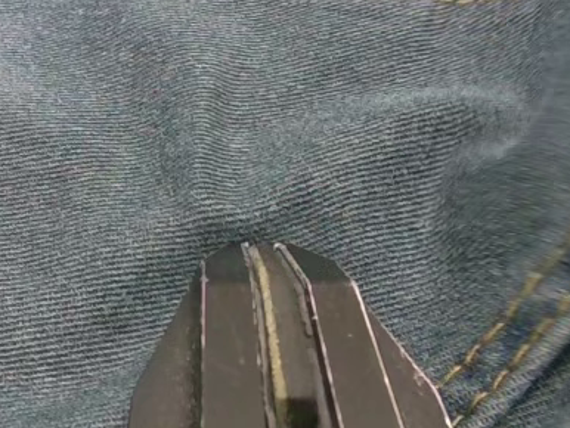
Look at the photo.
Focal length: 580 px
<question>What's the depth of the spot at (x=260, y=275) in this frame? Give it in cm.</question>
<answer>7.3</answer>
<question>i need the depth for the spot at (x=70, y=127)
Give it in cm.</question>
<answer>10.8</answer>
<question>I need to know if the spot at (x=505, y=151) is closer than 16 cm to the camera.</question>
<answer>Yes.</answer>
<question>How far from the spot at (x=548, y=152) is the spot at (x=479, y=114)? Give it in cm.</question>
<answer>1.3</answer>
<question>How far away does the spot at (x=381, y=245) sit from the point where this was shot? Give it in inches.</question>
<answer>3.6</answer>
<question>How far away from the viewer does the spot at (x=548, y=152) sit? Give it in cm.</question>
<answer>9.5</answer>
